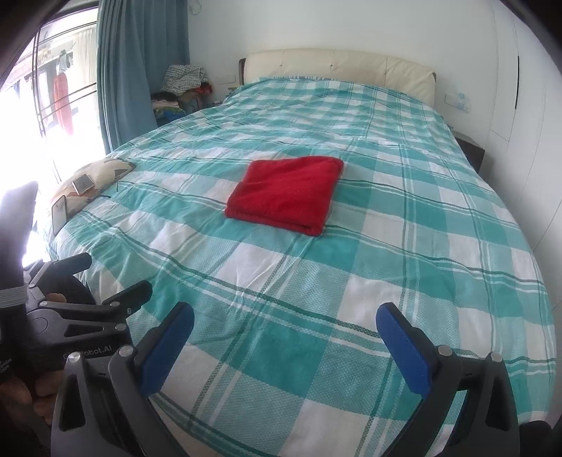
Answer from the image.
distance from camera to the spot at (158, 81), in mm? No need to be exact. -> It's about 1476 millimeters away.
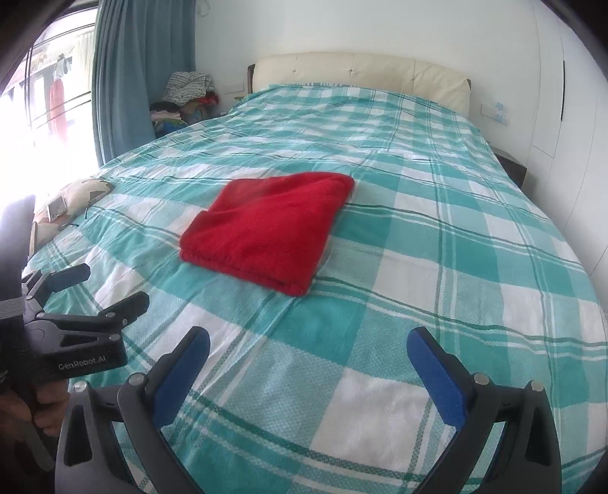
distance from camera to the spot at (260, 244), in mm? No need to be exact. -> It's about 246 millimeters away.
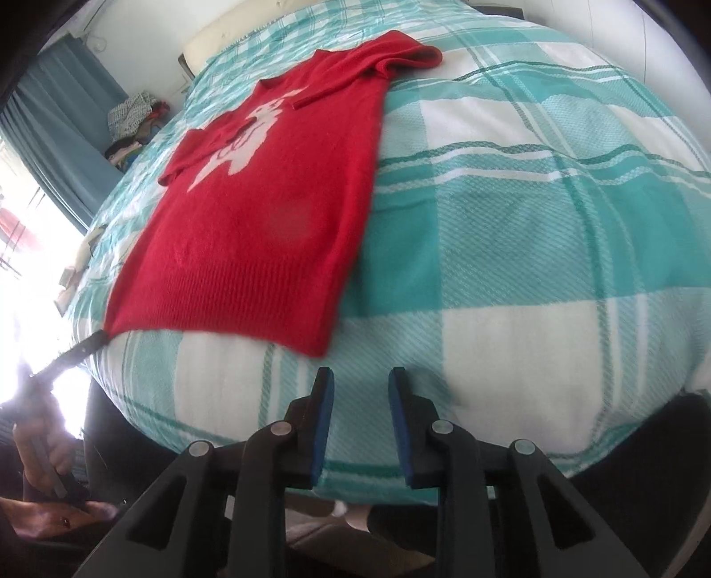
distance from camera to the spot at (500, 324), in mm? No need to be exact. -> It's about 95 millimeters away.
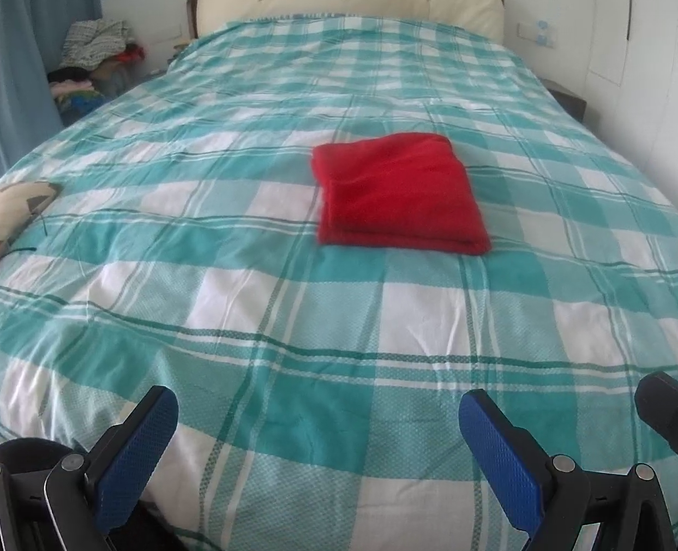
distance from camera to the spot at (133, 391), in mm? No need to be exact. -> It's about 200 millimeters away.
